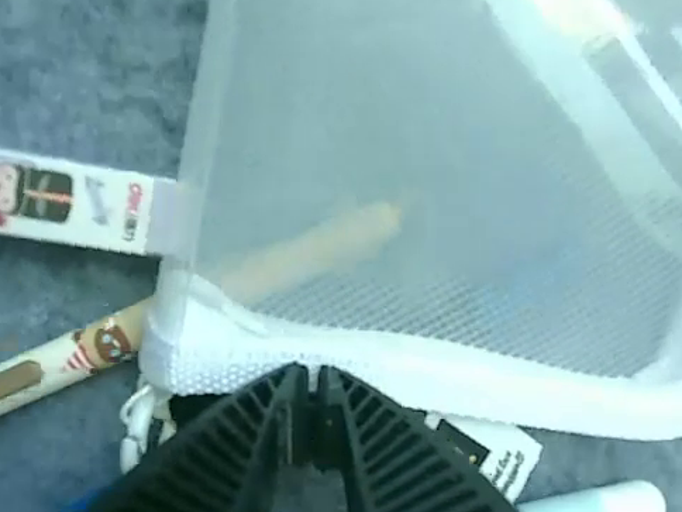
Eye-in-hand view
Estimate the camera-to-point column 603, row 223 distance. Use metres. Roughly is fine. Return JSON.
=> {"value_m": 0.15}
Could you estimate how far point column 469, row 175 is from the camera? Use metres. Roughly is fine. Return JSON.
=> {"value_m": 0.14}
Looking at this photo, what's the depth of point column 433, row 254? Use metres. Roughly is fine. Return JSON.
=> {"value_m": 0.14}
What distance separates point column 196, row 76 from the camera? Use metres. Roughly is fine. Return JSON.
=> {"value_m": 0.14}
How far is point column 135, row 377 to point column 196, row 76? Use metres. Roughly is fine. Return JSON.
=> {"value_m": 0.07}
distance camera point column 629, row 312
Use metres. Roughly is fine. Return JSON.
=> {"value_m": 0.15}
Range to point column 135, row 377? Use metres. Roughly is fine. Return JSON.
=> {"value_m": 0.15}
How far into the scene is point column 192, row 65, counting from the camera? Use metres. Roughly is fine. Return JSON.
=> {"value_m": 0.14}
